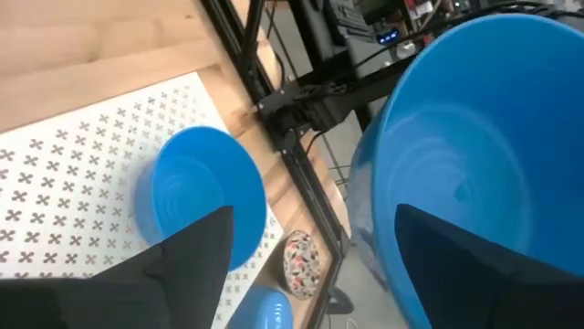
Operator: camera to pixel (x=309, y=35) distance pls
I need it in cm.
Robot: 85.2
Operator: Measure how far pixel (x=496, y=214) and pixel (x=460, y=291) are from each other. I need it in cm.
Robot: 13.1
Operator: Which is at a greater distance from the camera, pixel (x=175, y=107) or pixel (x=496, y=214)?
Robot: pixel (x=175, y=107)
